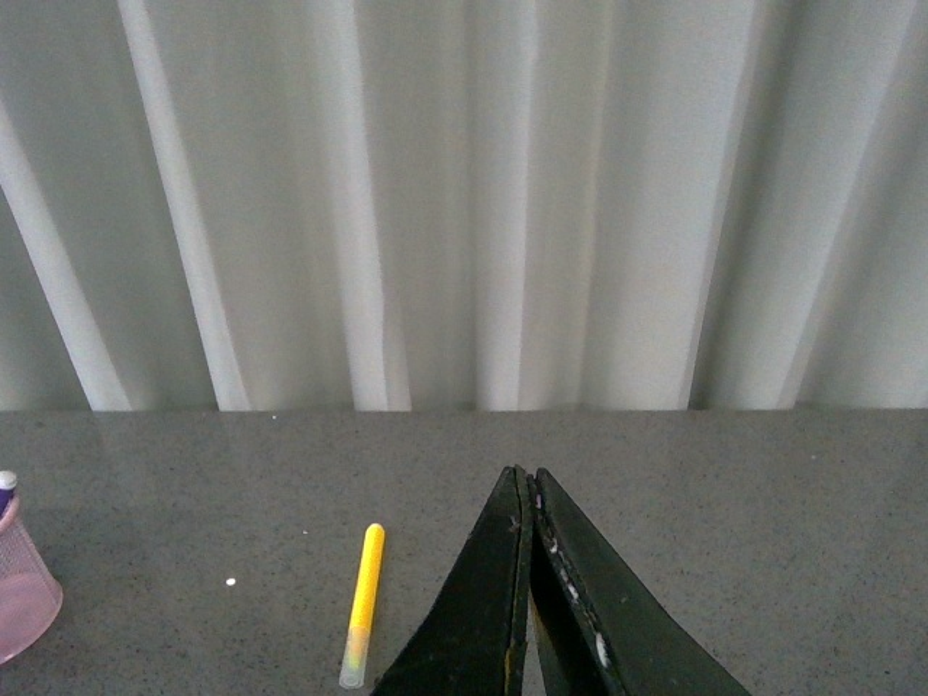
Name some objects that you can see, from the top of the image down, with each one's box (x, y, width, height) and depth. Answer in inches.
1. pink mesh pen holder: [0, 496, 62, 168], 15.9 in
2. yellow marker: [339, 523, 47, 166], 15.7 in

